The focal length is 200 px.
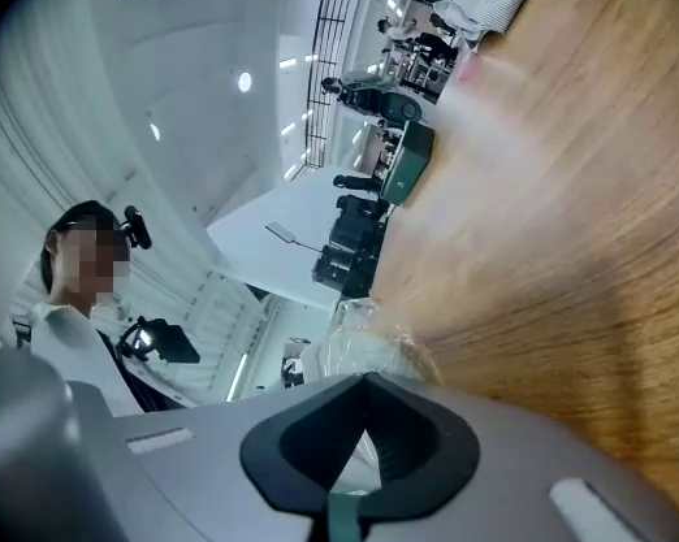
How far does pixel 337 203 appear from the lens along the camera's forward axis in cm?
344.9

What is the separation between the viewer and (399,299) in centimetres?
35.2

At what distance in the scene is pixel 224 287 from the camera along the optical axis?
10.574 ft

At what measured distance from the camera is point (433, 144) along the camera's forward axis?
441 millimetres

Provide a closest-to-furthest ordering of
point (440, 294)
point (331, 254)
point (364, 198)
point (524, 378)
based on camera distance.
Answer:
point (524, 378) → point (440, 294) → point (331, 254) → point (364, 198)

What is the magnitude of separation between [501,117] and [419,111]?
2009mm

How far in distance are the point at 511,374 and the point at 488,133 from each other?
268 millimetres

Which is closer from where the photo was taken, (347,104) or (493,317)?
(493,317)

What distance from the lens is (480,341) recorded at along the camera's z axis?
0.396 feet

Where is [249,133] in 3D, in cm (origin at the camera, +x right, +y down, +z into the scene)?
(-269.0, -393.0, 487.3)

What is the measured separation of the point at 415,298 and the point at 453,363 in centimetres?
14.2

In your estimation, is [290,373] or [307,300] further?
[307,300]

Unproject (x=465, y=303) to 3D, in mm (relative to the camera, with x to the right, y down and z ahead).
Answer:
(114, 30, 156)

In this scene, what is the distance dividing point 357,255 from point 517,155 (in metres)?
1.097

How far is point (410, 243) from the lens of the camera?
39.7cm

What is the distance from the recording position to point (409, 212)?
50.4cm

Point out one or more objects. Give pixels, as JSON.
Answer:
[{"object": "crinkled plastic bag", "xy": [370, 342]}]

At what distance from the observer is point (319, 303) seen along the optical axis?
7.928 ft
